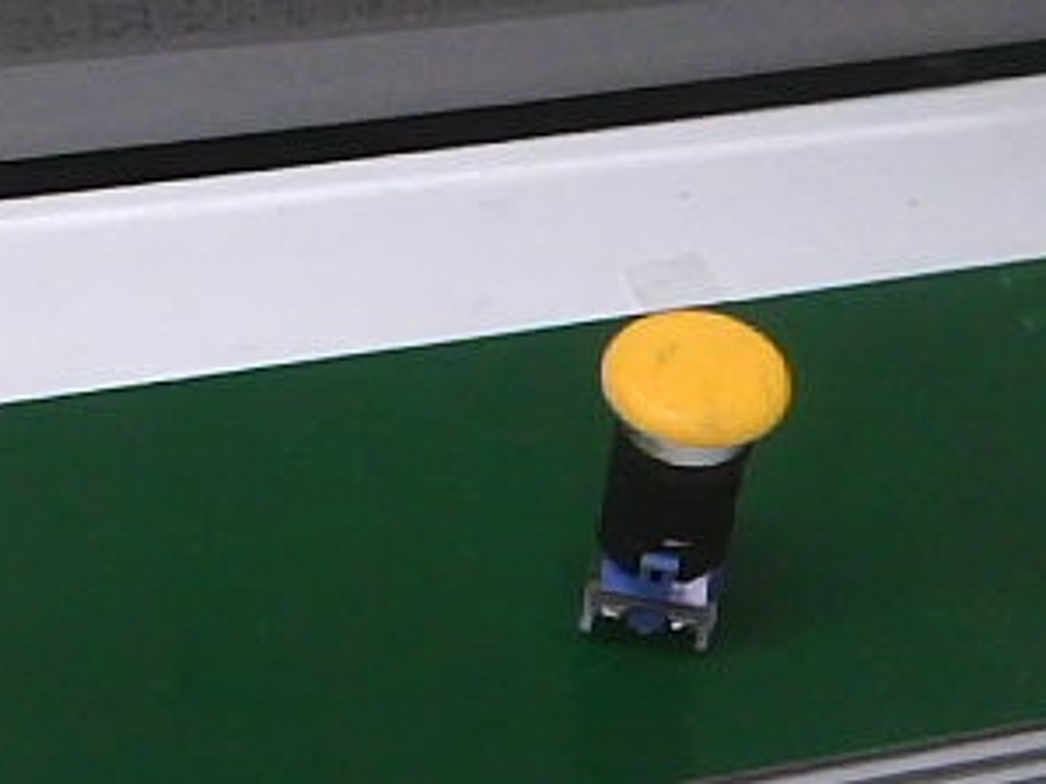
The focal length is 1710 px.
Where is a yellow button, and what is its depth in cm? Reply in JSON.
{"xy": [690, 376], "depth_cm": 33.8}
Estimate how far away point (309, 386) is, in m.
0.444
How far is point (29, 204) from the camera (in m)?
0.597
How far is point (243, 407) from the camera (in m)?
0.439
